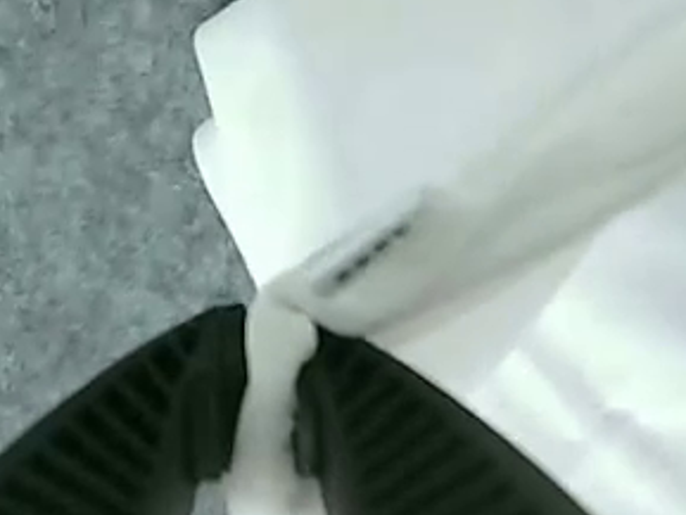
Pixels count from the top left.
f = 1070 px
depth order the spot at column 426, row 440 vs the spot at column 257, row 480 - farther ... The spot at column 257, row 480.
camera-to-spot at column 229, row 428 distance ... 123 mm.
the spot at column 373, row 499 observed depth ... 103 mm.
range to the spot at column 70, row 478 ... 101 mm.
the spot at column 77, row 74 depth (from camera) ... 202 mm.
